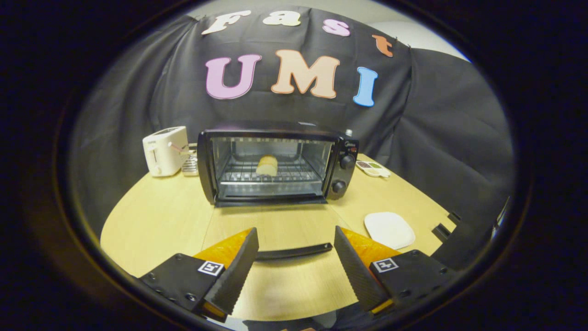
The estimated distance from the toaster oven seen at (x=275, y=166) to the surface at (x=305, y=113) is 515 millimeters.
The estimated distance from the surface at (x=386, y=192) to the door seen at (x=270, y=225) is 416 millimeters.
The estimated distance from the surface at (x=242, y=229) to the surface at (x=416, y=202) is 568 millimeters.
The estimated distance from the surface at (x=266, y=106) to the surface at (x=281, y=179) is 511 millimeters.
